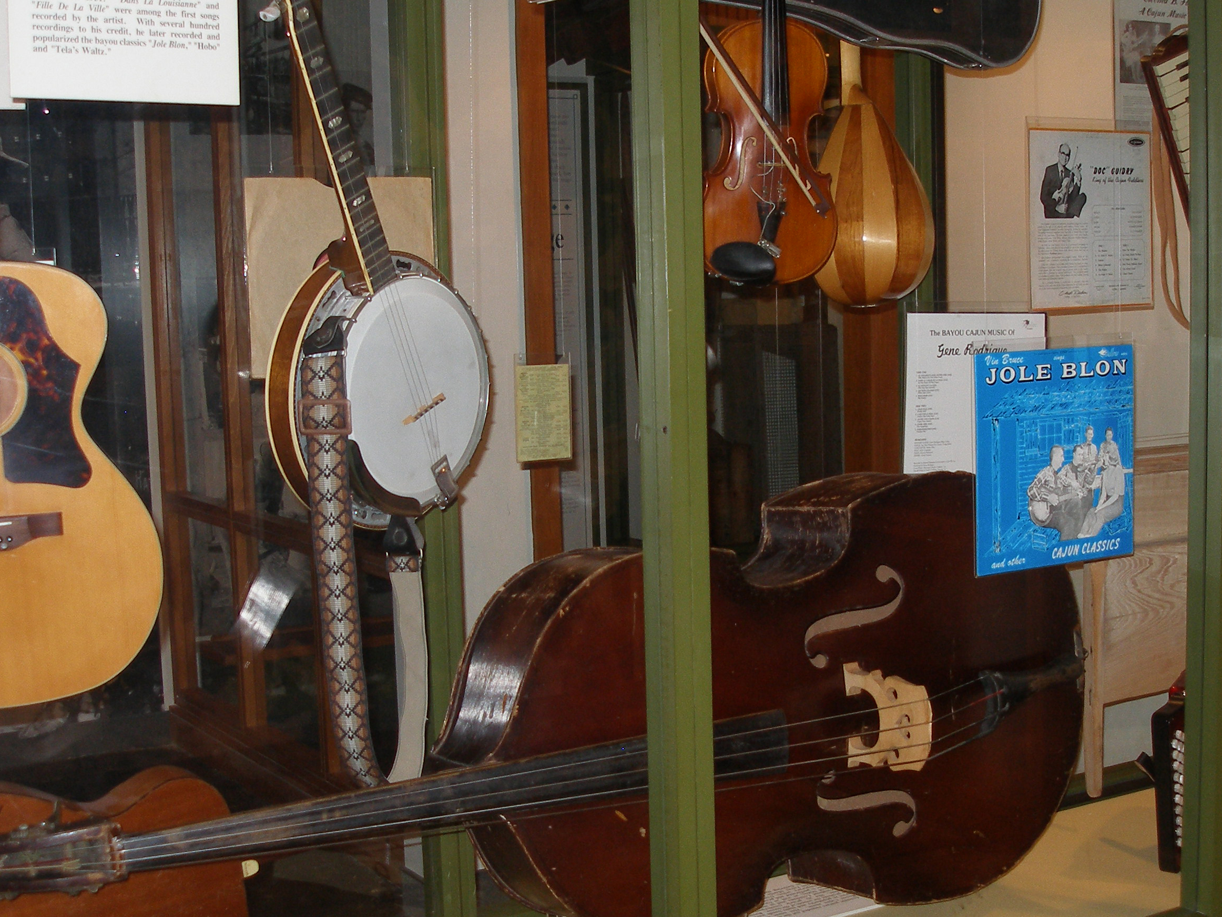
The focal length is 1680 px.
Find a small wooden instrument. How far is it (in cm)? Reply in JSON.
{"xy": [873, 203], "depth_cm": 240.0}
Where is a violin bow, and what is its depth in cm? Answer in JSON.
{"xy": [764, 121], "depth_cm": 226.0}
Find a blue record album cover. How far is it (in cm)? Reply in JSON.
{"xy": [1054, 457], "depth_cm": 250.0}
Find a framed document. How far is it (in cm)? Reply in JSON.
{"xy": [1089, 219], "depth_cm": 254.7}
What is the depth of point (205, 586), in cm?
214.1
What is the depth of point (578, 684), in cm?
212.5
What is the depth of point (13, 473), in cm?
195.2
